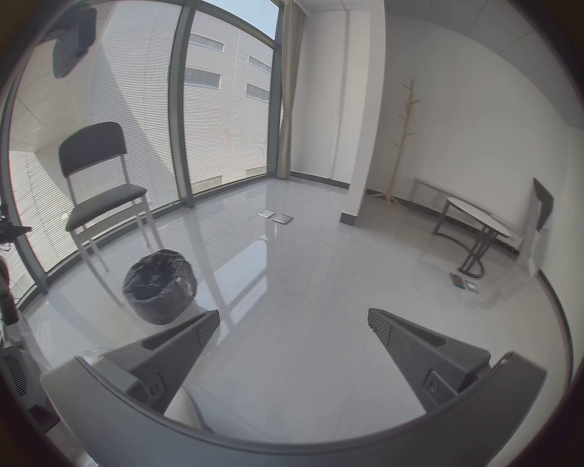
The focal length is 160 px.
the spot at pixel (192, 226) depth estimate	1.07 m
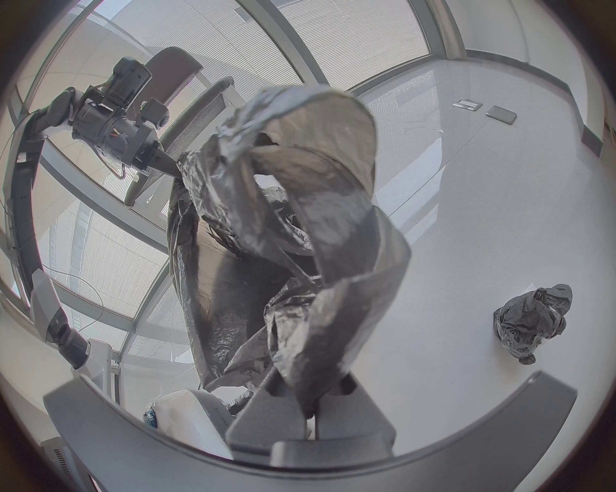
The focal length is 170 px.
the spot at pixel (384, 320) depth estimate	0.29 m
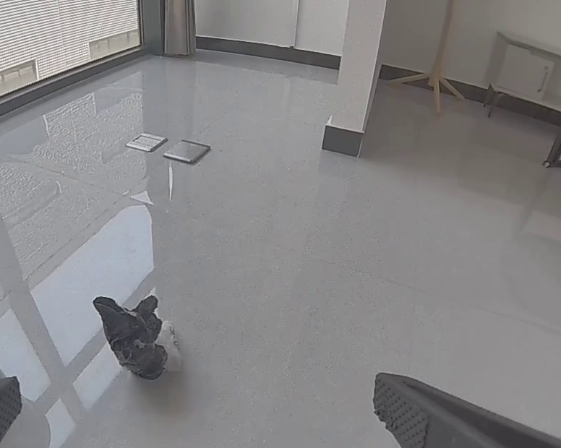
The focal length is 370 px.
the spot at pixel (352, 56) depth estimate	1.16 m
